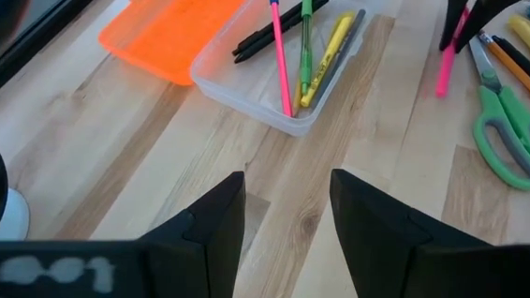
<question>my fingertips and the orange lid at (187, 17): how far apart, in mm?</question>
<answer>340 millimetres</answer>
